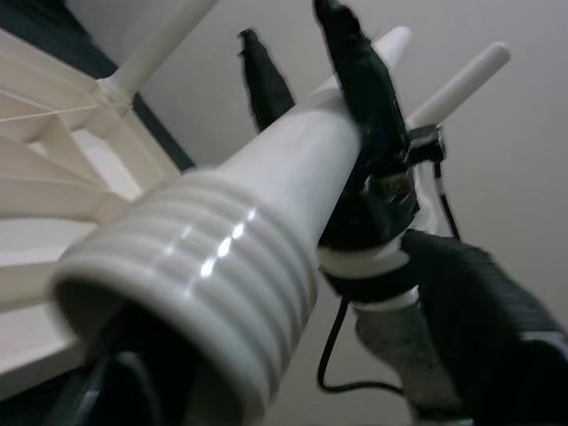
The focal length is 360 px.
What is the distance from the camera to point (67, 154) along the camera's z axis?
32.9 centimetres

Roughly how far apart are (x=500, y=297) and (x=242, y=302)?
0.05m

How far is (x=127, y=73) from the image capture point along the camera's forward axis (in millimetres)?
501

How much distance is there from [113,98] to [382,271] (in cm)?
46.6

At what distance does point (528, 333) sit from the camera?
0.198 ft

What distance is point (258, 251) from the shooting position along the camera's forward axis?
6.9cm

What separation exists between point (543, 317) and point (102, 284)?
0.08 meters

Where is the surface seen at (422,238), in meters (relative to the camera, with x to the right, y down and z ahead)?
(0.036, 0.007, 0.093)

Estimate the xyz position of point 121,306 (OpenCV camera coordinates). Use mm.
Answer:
(-28, 16, 61)

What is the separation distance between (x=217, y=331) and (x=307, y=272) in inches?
0.99

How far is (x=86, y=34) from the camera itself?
0.77m

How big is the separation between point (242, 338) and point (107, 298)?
3.0 cm

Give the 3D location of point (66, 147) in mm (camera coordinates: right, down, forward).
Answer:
(-202, -59, 331)

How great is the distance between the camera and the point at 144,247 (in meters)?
0.07

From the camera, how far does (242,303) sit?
0.206ft

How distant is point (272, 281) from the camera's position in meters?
0.07

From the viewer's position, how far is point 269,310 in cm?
6.6
